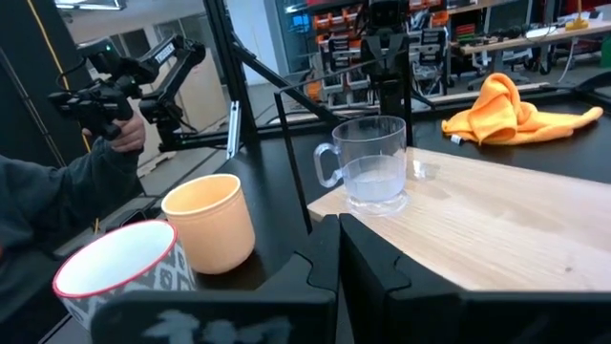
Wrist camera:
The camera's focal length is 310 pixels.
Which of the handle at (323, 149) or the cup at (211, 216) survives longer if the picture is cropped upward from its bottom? the handle
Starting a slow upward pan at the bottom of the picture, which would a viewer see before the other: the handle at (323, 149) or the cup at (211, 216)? the cup
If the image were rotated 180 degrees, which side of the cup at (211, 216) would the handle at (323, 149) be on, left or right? left
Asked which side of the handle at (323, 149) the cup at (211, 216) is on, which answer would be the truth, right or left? left
